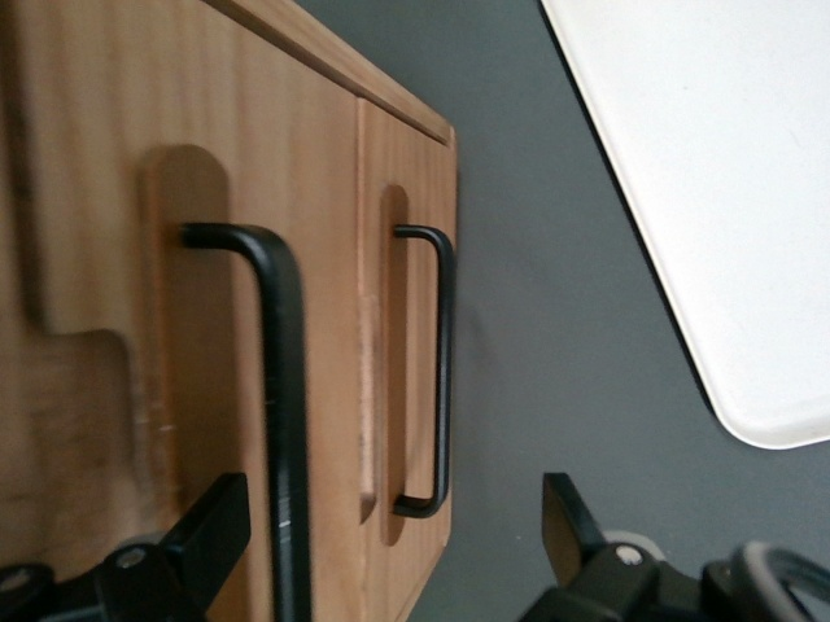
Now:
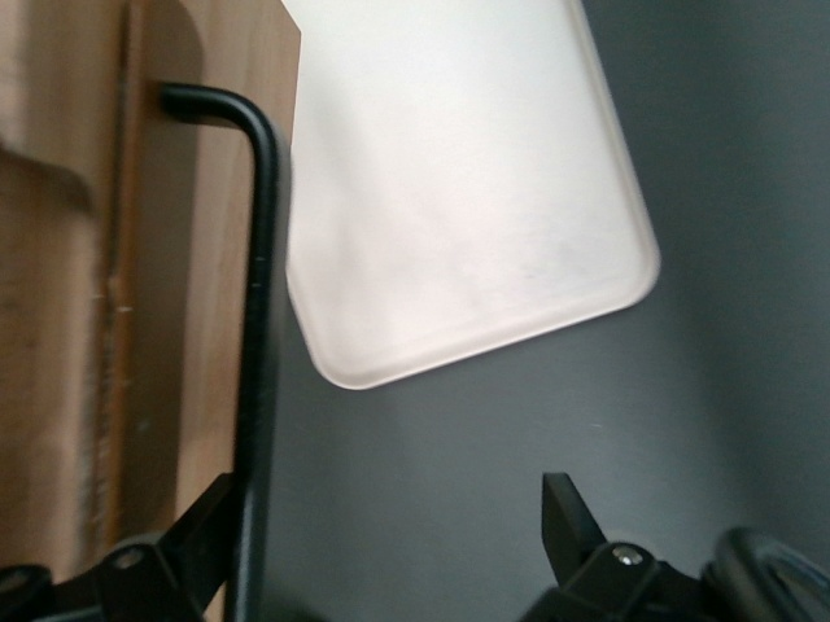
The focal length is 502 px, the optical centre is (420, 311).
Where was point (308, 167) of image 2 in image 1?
[698, 188]
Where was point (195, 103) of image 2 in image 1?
moved
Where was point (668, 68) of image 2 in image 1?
out of view
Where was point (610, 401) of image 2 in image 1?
out of view
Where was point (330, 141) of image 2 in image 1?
[727, 154]
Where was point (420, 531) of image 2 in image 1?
out of view
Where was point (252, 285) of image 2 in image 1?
moved
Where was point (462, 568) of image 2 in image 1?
out of view
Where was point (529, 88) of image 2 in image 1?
out of view
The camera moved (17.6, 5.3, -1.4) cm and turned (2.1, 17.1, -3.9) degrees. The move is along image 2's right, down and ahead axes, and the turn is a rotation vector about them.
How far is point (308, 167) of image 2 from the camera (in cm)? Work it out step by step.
Match in image 1: (698, 188)
Lens distortion: small
With the camera's turn undone = (698, 188) rotated by (-2.1, -17.1, 3.9) degrees = (530, 232)
Parallax in x = 530 - 308 = 222 px
Pixels from centre = 530 - 420 = 110 px
Depth = (focal length · move right - pixels from centre · move ahead) / parallax = (502 · 17.6 - 110 · (-1.4)) / 222 = (8835.2 - (-154)) / 222 = 8989.2 / 222 = 40.5 cm
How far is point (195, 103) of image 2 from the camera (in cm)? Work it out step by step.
Match in image 1: it moved, so can't triangulate
Estimated depth ≈ 13.2 cm
